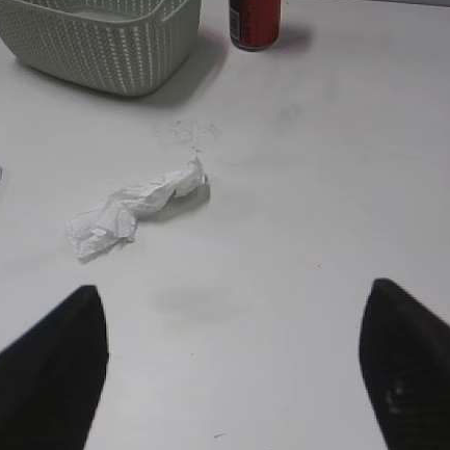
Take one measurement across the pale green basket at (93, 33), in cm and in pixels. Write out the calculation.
Actual span ~ 19.3 cm
Opposite edges: (3, 42), (195, 42)
Span in pixels = 195 - 3 = 192 px
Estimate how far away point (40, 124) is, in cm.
48.6
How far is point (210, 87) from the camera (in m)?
0.517
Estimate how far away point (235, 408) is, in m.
0.315
